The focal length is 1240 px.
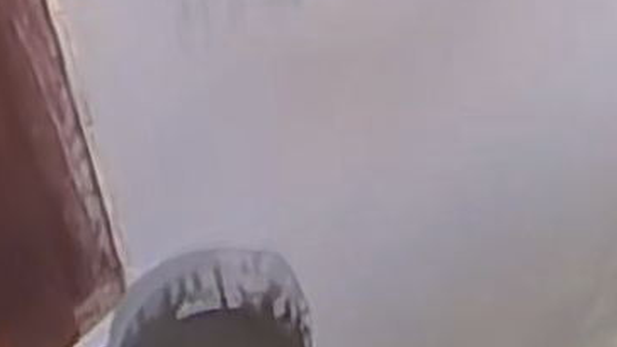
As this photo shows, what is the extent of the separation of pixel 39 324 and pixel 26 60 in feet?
0.70

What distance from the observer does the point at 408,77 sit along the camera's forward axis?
76.6 cm

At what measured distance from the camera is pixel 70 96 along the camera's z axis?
57.2 cm

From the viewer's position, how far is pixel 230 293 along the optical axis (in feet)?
1.84

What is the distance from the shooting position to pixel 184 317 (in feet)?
1.84

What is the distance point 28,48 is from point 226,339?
16.0 cm

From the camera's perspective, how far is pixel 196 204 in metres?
0.75

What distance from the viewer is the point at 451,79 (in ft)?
2.61

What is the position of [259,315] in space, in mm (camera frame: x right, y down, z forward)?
(-23, 66, 572)

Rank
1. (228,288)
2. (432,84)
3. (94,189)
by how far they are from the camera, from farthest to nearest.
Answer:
(432,84), (94,189), (228,288)

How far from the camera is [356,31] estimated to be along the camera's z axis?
0.70 meters

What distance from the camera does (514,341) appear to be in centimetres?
160.9

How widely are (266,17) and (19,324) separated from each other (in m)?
0.21

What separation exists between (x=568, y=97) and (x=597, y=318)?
0.78m

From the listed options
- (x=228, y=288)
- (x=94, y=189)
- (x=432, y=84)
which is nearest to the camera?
(x=228, y=288)

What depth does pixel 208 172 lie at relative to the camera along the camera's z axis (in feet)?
2.43

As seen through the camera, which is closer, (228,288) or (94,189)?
(228,288)

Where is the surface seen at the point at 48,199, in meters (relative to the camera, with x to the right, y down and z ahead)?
(-0.129, 0.013, 0.615)

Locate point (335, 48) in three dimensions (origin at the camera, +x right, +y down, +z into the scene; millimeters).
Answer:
(15, -71, 707)

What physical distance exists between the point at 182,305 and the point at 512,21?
0.31 m

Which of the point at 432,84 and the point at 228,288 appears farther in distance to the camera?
the point at 432,84

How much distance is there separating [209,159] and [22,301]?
5.61 inches
